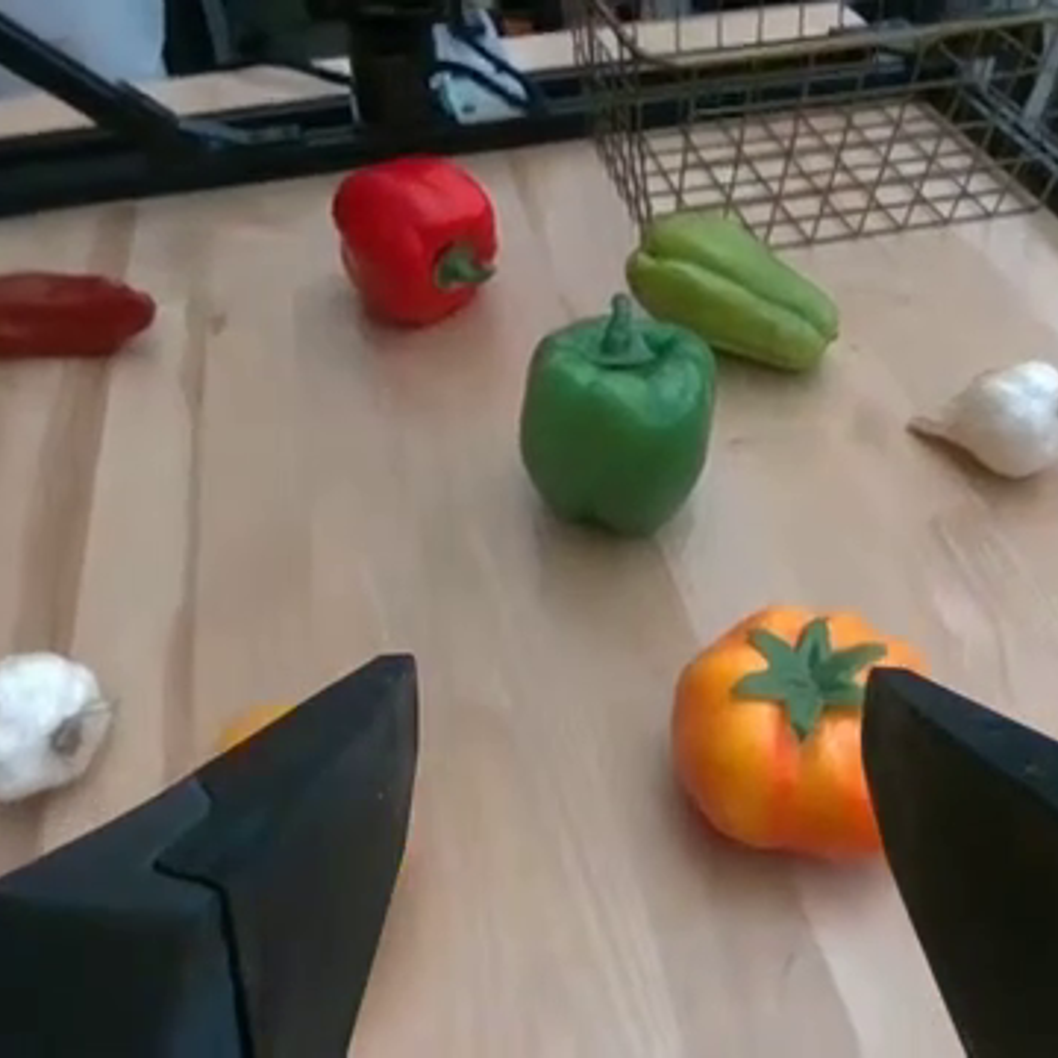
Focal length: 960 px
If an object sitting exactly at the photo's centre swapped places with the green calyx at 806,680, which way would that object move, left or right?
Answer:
Right.
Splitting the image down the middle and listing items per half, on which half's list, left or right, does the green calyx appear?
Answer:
Right.
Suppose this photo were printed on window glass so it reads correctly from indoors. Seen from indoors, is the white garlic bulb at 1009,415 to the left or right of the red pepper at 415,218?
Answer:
Right.
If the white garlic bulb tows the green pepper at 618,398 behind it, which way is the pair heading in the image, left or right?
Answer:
Right.
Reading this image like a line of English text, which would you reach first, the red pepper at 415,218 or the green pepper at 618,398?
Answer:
The red pepper.
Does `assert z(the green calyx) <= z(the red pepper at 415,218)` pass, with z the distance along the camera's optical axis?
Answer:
Yes.
